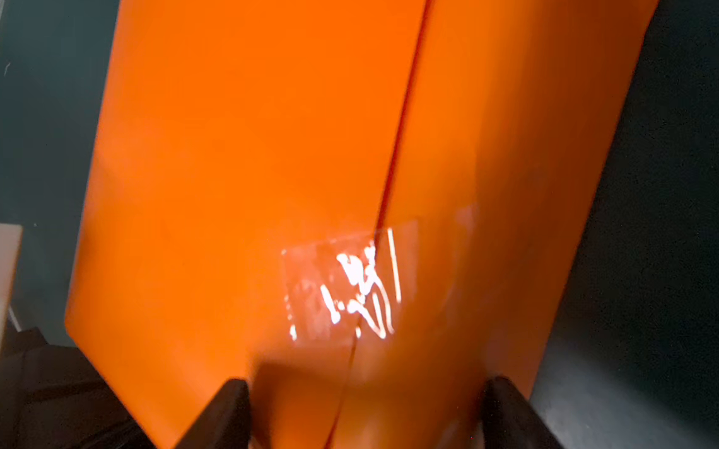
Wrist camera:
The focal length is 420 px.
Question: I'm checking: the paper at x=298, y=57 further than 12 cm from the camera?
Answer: No.

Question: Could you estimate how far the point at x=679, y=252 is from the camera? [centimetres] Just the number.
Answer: 11.9

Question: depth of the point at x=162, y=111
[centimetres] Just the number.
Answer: 11.2

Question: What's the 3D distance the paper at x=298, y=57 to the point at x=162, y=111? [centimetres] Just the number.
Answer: 4.9

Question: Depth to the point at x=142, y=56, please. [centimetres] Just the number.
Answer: 11.7

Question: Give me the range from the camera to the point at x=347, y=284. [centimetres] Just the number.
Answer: 8.1

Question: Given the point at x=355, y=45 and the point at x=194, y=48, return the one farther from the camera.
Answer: point at x=194, y=48

